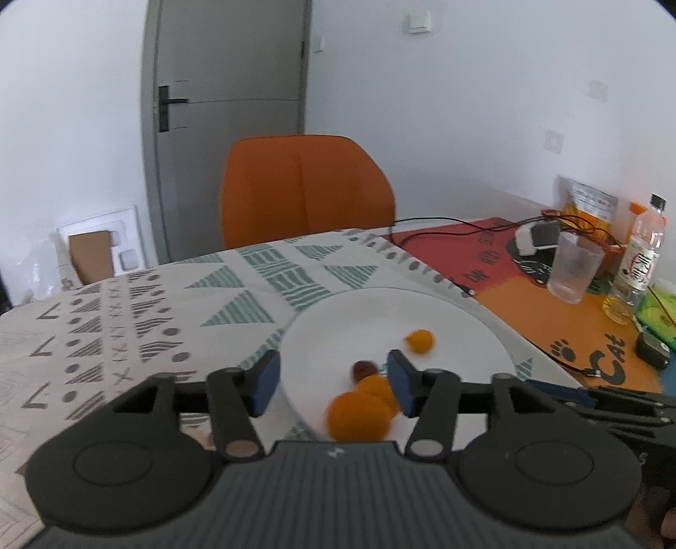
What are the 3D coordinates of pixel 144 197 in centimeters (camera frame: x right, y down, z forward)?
(-95.4, -42.5, 132.1)

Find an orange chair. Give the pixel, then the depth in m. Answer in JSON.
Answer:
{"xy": [305, 190], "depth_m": 0.785}

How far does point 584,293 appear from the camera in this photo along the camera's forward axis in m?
0.41

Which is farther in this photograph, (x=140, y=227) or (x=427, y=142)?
(x=140, y=227)

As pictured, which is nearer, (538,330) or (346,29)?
(538,330)

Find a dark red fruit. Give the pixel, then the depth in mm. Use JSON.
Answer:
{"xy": [366, 369], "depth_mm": 251}

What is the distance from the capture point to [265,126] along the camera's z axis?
1.50m

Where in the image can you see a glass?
(573,270)

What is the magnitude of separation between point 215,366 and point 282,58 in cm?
167.6

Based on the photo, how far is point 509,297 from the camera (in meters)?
0.42

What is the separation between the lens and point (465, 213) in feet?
3.01

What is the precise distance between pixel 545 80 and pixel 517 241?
0.47m

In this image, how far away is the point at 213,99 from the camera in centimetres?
127.9

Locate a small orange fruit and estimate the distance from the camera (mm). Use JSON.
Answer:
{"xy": [420, 341], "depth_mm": 291}

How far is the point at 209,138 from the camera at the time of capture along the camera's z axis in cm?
136.6

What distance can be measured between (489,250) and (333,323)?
425 mm

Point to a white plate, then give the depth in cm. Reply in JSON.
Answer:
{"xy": [380, 313], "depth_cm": 32.3}

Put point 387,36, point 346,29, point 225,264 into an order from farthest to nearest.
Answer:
point 346,29 → point 387,36 → point 225,264

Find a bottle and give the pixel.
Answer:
[642,254]

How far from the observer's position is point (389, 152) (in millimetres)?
1137

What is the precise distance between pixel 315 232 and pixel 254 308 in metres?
0.50

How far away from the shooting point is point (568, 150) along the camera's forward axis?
574 millimetres

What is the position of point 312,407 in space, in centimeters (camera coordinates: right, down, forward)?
(-1.6, 8.8, 20.9)
